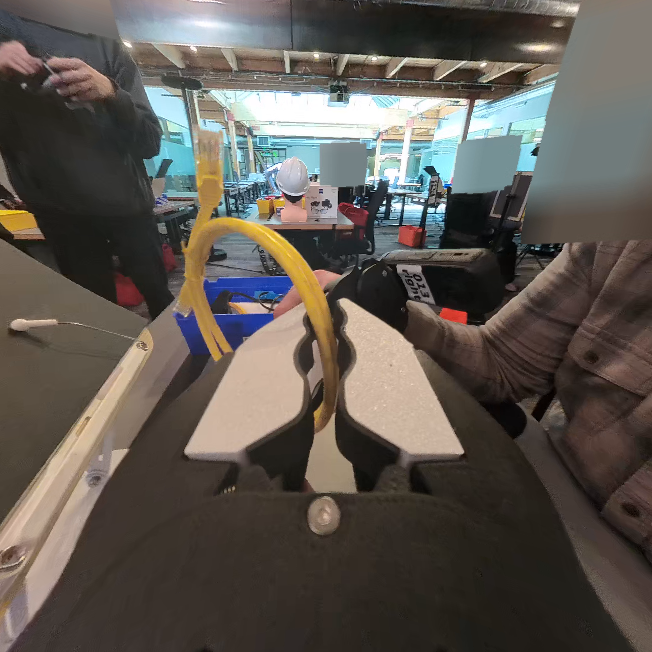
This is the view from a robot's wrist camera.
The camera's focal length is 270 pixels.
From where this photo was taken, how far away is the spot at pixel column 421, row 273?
0.213m
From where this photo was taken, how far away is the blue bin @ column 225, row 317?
0.523m
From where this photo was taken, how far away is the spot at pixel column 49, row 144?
0.930m
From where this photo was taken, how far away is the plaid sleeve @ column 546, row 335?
0.357m
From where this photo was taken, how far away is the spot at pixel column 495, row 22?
3.288m
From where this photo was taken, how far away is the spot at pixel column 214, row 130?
0.151m
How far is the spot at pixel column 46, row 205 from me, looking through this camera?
1.005m
